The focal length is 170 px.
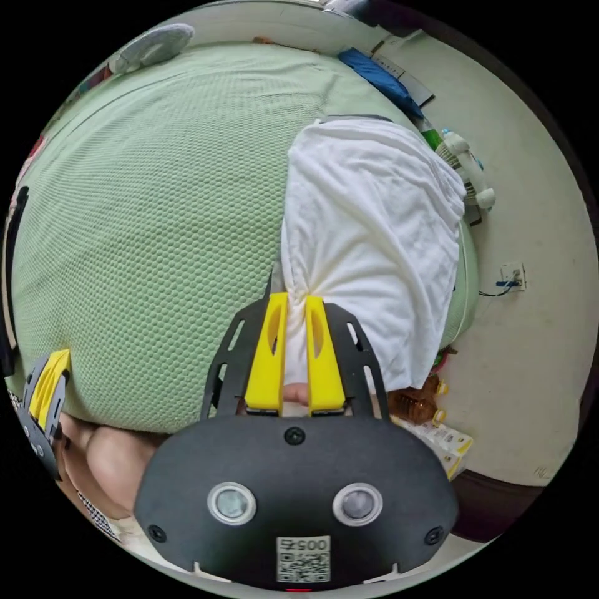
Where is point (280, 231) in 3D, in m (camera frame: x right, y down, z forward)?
(-0.020, -0.070, 0.161)

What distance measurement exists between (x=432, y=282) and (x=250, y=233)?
20.2cm

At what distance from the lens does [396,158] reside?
0.440 feet

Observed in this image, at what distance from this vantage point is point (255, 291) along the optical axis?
0.153 meters

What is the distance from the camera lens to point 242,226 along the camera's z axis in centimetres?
14.9

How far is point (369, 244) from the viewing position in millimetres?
148

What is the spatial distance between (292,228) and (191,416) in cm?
20.8

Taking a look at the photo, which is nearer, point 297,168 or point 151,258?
point 151,258

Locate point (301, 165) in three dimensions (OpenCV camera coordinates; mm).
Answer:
(0, -139, 145)

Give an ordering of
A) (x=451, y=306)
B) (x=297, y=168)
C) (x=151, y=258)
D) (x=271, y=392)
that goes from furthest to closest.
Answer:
(x=451, y=306) → (x=297, y=168) → (x=151, y=258) → (x=271, y=392)

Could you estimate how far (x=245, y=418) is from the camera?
0.048 metres

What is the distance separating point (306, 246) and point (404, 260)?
0.093 m

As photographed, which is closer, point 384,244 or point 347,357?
point 347,357

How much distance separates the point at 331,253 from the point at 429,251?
0.119m

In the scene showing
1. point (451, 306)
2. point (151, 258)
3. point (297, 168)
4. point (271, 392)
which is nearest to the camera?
point (271, 392)

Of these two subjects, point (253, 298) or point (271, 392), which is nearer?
point (271, 392)

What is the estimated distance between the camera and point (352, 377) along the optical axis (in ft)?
0.221

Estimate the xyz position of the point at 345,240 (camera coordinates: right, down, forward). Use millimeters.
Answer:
(40, -56, 148)

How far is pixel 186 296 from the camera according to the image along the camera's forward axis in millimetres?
132

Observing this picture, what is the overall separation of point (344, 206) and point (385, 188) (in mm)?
53

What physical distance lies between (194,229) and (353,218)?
14.8cm

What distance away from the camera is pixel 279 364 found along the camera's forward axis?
72 mm

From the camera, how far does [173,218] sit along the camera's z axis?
12.7cm
